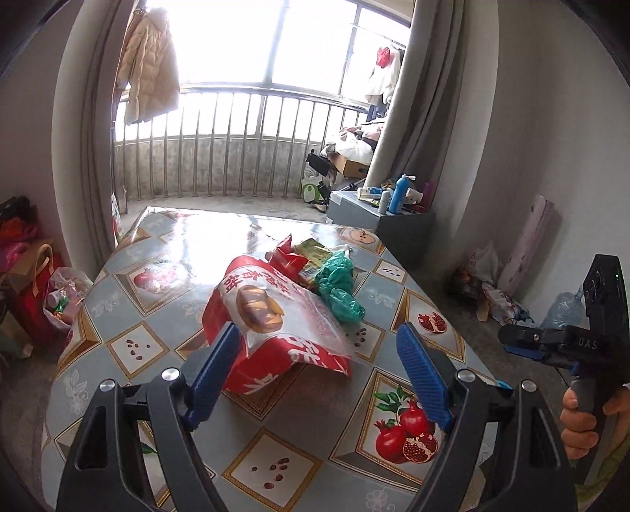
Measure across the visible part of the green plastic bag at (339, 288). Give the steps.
Actual size ≈ 4.9 cm
Edge pixels: (319, 294), (352, 286)
Size in the image = sqrt((352 - 319)^2 + (294 - 286)^2) = 34 px
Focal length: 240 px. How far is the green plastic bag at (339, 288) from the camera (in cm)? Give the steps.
Depth = focal length * actual size / size in the image = 240 * 4.9 / 34 = 34.6 cm
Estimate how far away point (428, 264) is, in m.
1.491
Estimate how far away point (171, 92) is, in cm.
119.4
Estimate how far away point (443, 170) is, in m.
1.309
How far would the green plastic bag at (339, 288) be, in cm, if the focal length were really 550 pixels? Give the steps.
Depth = focal length * actual size / size in the image = 550 * 4.9 / 34 = 79.3 cm
